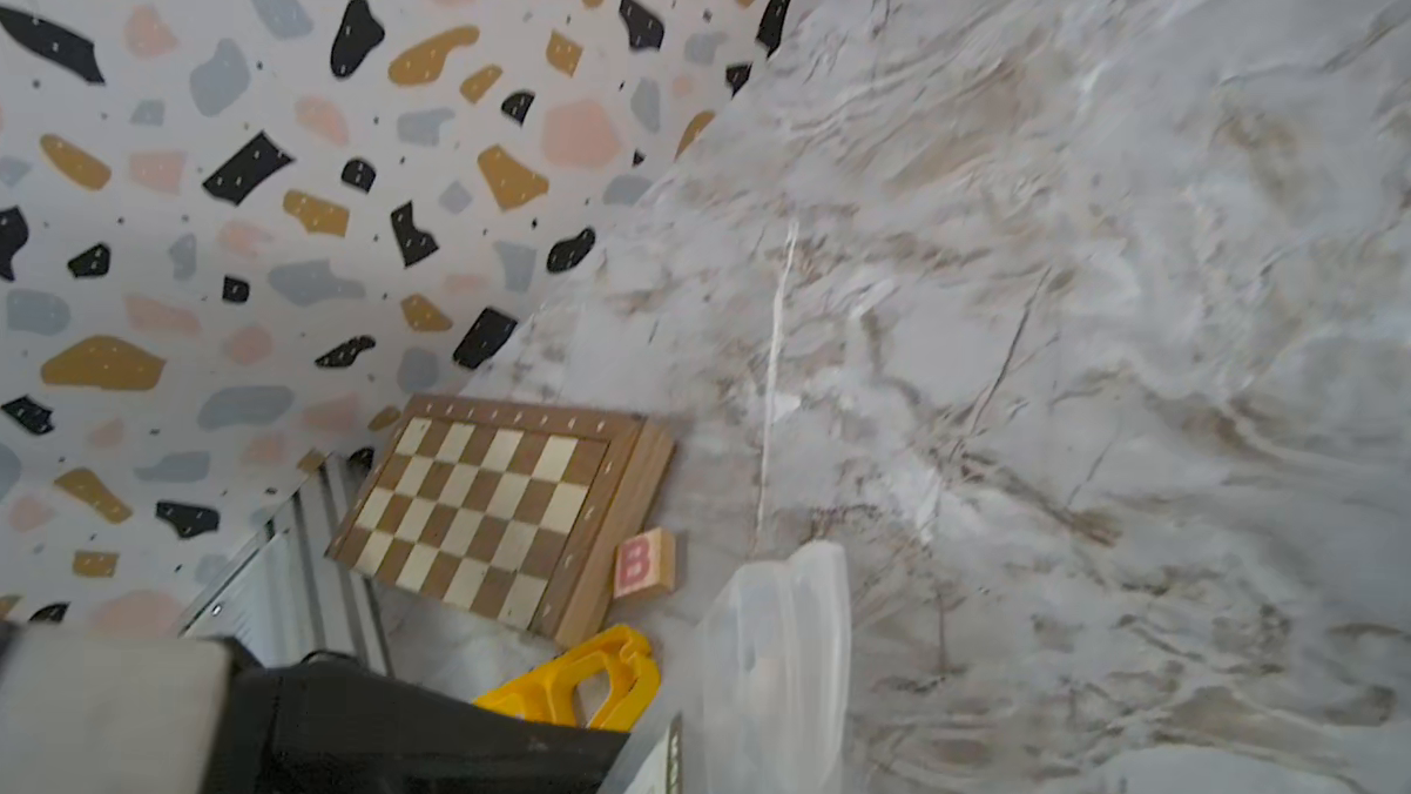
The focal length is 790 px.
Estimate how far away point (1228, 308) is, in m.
0.335
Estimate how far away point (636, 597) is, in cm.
40.8
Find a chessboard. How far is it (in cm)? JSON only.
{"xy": [501, 503], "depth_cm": 46.1}
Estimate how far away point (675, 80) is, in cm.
64.9
